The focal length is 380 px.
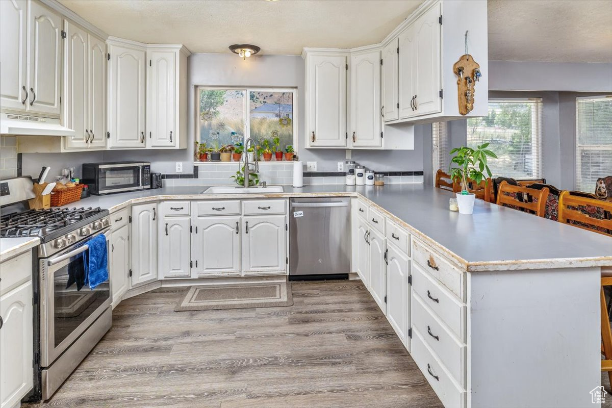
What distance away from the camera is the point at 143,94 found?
367 cm

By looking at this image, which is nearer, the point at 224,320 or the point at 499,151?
the point at 224,320

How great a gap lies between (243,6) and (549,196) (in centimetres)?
276

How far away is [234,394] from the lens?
78.0 inches

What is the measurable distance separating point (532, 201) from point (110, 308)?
3.13m

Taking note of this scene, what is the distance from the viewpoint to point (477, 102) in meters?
2.66

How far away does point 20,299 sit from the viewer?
179 centimetres

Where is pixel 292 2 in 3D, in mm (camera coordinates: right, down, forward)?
(-98, -1464, 2756)

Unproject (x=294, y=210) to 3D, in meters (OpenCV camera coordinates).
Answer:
(-0.11, 0.06, 3.57)

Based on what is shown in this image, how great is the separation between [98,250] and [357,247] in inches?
85.0

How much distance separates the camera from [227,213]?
3.51 m

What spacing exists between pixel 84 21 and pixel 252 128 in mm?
1780

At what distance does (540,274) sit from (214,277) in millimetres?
2822

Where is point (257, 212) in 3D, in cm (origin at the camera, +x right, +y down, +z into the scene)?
(-46, 8, 355)

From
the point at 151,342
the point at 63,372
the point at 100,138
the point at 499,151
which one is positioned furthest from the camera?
the point at 499,151

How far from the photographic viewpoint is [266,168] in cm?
417

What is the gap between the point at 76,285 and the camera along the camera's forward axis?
2.19 metres

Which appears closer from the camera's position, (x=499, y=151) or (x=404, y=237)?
(x=404, y=237)

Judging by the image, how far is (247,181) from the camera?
3.93 meters

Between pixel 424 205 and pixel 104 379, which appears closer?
pixel 104 379

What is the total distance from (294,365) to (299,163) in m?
2.21

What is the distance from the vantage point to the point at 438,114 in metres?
2.71

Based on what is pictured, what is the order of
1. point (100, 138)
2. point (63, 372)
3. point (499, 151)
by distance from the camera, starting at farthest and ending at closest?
point (499, 151)
point (100, 138)
point (63, 372)
